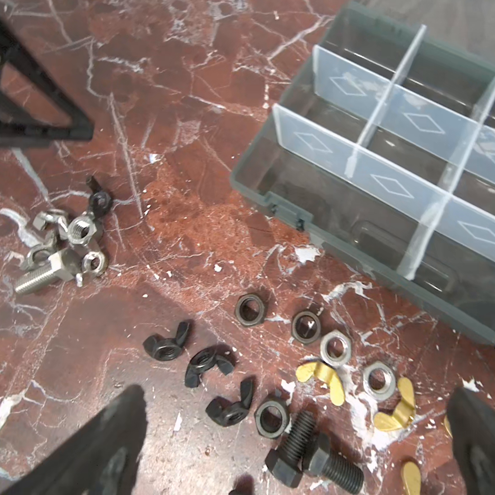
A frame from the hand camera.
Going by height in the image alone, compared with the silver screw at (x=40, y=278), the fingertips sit lower.
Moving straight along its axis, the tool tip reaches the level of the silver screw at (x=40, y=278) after 15.0cm.
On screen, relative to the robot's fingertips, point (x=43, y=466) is lower.
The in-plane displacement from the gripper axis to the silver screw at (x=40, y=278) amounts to 20.8cm left and 6.3cm down.
